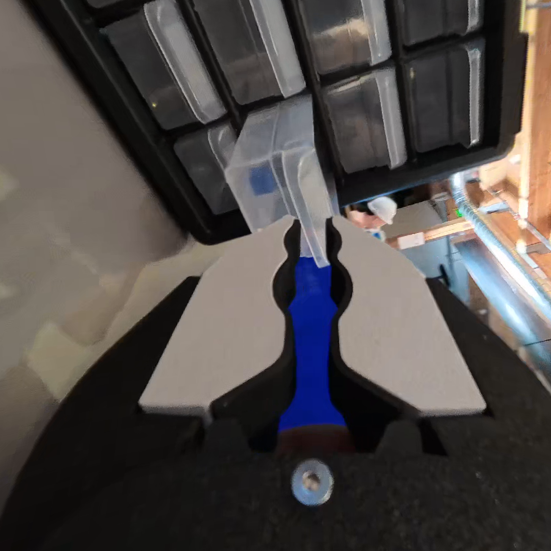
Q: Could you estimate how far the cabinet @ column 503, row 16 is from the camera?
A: 136 millimeters
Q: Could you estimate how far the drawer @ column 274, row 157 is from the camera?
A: 130 millimeters
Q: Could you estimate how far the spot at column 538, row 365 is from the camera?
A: 3972 millimeters
